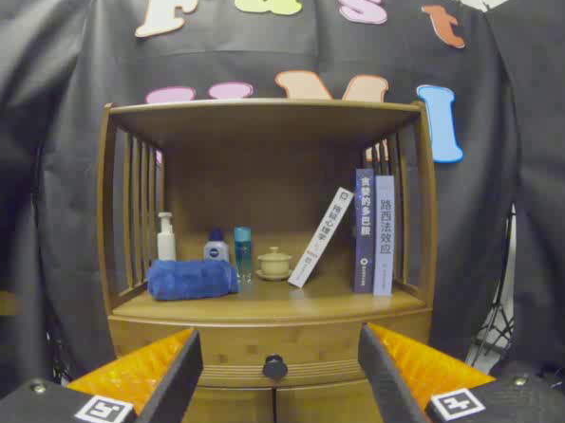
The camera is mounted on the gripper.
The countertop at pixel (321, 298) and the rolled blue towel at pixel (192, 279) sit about twenty-five centimetres from each other.
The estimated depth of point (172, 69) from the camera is eighty-two centimetres.
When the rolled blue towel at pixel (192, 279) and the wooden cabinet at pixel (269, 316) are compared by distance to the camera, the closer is the wooden cabinet.
